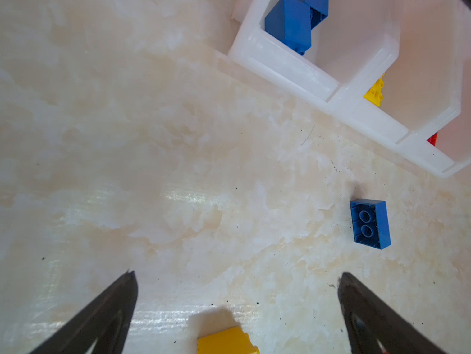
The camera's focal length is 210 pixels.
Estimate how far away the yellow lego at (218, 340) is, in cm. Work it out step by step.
True size ~ 4.3 cm
Edges: (197, 340), (249, 340)
Size in pixels = 249 - 197 = 52 px
Depth = focal length * true size / size in pixels = 210 * 4.3 / 52 = 17.4 cm
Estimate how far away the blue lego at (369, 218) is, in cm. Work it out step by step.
True size ~ 5.2 cm
Edges: (367, 199), (373, 246)
Size in pixels = sqrt((373 - 367)**2 + (246 - 199)**2) = 47 px
Depth = focal length * true size / size in pixels = 210 * 5.2 / 47 = 23.2 cm
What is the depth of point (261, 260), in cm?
20.1
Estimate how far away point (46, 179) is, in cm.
13.5
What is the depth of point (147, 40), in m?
0.168
